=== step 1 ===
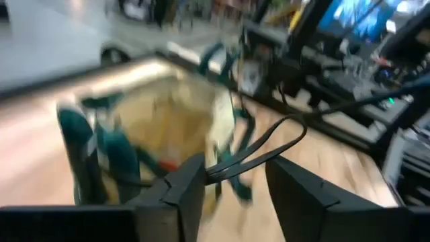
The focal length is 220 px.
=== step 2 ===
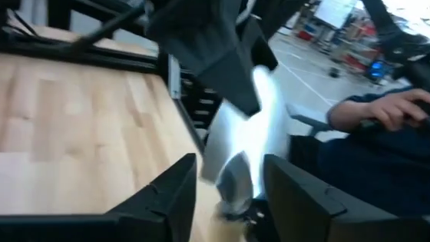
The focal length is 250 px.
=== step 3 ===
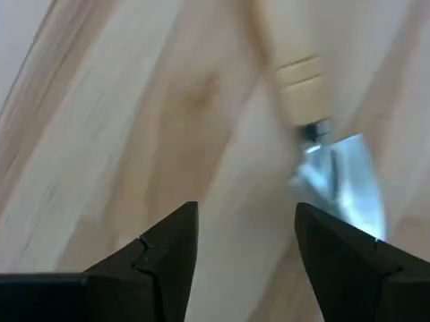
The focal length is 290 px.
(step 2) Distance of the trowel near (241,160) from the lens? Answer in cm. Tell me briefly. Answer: About 15.8 cm from the camera.
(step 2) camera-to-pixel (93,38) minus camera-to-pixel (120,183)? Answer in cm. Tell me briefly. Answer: Roughly 21.0 cm farther from the camera.
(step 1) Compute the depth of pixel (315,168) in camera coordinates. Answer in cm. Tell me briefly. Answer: 47.6 cm from the camera.
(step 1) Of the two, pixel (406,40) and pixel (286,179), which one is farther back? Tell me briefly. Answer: Pixel (406,40).
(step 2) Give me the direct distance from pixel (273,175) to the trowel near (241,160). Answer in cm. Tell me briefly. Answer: Approximately 6.4 cm.
